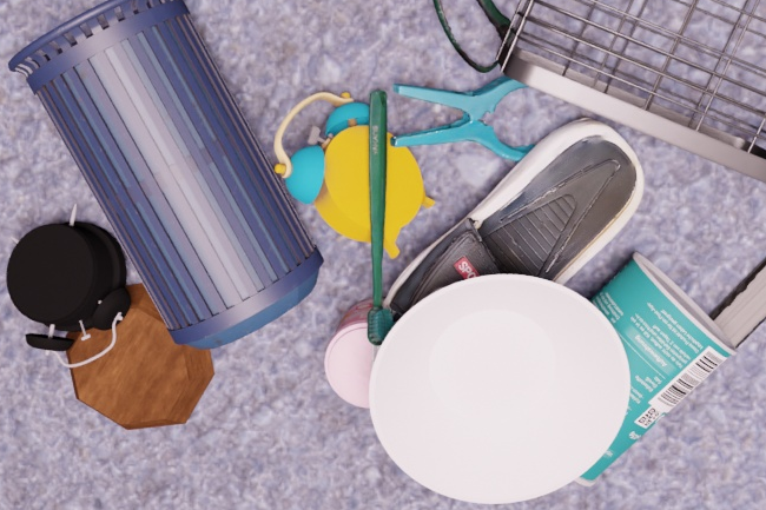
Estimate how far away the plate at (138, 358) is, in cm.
88.8
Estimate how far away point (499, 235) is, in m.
0.74
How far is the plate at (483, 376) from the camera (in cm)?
73.9
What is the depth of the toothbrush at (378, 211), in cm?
77.5
